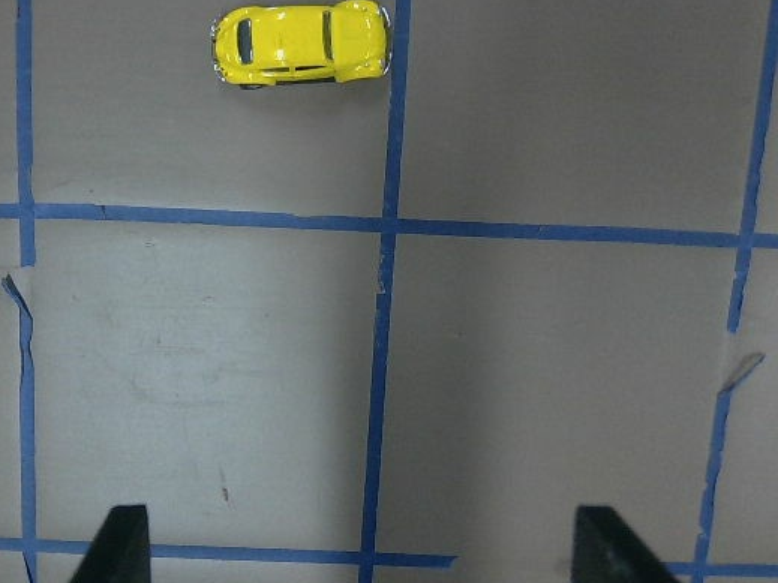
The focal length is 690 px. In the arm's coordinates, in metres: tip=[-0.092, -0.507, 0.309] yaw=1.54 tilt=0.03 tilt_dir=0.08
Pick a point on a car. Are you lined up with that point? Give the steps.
Car: at (339, 42)
Spot straight below the gripper: (319, 296)
Gap right in the image ≈ 0.013 m
Gap up in the image ≈ 0.161 m
Image right, in the arm's axes = (cos(yaw), sin(yaw)) = (cos(1.54), sin(1.54)) = (0.031, 1.000)
Image up, in the arm's axes = (-sin(yaw), cos(yaw)) = (-1.000, 0.031)
Move = gap right × image right + gap up × image up = 0.013 × (0.031, 1.000) + 0.161 × (-1.000, 0.031) = (-0.161, 0.018) m
Goal = tip + move = (-0.092, -0.507) + (-0.161, 0.018) = (-0.253, -0.489) m
Length of the move = √((-0.161)² + 0.018²) = 0.162 m
Lined up (within 0.02 m)? 0.162 ≥ 0.02, so no
